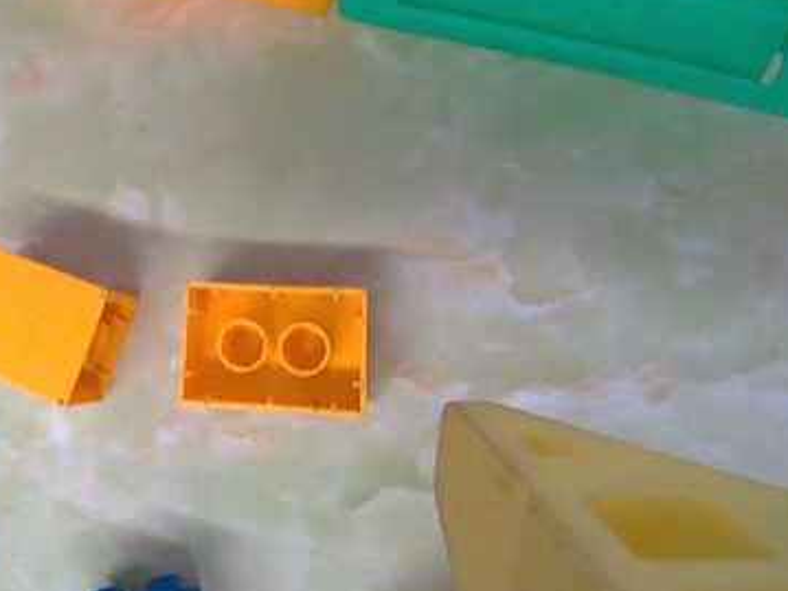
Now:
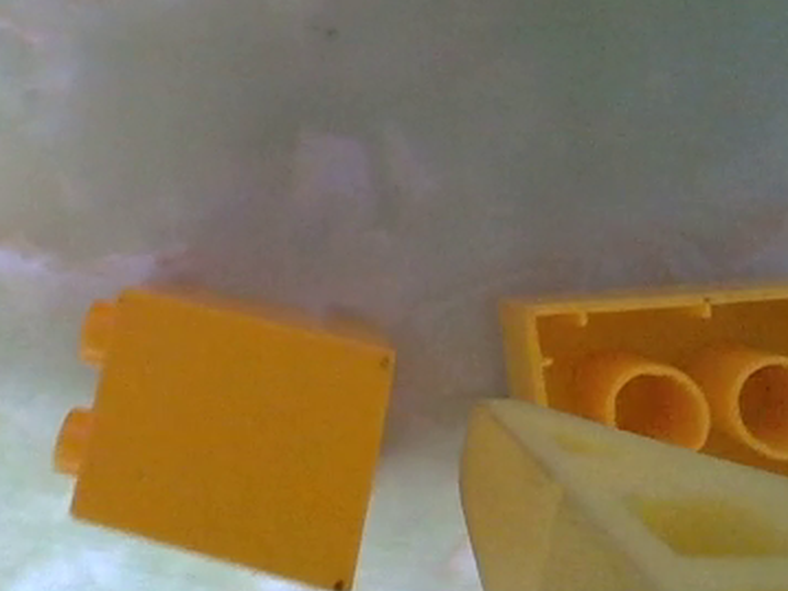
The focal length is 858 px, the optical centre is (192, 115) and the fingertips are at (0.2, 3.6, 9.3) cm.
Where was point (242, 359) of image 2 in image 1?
[36, 286]
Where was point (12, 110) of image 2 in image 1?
out of view
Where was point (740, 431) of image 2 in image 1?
[281, 358]
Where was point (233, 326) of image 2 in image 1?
[35, 269]
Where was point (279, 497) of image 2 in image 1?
[40, 355]
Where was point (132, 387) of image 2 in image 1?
out of view
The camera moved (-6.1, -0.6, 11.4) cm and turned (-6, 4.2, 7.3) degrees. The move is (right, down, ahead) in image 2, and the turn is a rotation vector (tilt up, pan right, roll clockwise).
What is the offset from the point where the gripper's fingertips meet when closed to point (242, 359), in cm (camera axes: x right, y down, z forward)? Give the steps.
Same point in image 1: (36, 286)
Lens distortion: small
Without the rotation = (36, 286) rotated by (6, -4.2, -7.3) degrees = (-9, 219)
Parallax in x = -9 - 242 = -251 px
Pixels from centre = -9 - 192 = -201 px
Depth = (focal length * move right - pixels from centre * move ahead) / parallax = (858 * (-6.1) - (-201) * 11.4) / (-251) = (-5233.8 - (-2291.4)) / (-251) = -2942.4 / (-251) = 11.7 cm
Right of the camera = (x - centre x) * depth / focal length = (242 - 192) * 11.7 / 858 = 0.7 cm
Down from the camera = (y - centre y) * depth / focal length = (359 - 115) * 11.7 / 858 = 3.3 cm
From the fingertips = (right, down, depth) - fingertips = (0.7, 3.3, 11.7) - (0.2, 3.6, 9.3) = (0.5, -0.3, 2.4) cm
Between the fingers? no
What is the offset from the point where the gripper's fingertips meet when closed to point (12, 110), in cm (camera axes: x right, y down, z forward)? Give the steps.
Same point in image 1: out of view, so can't triangulate
Depth ≈ 15.7 cm
Right of the camera = (x - centre x) * depth / focal length = (12 - 192) * 15.7 / 858 = -3.3 cm
Down from the camera = (y - centre y) * depth / focal length = (110 - 115) * 15.7 / 858 = -0.1 cm
From the fingertips = (right, down, depth) - fingertips = (-3.3, -0.1, 15.7) - (0.2, 3.6, 9.3) = (-3.5, -3.7, 6.4) cm
Between the fingers? no
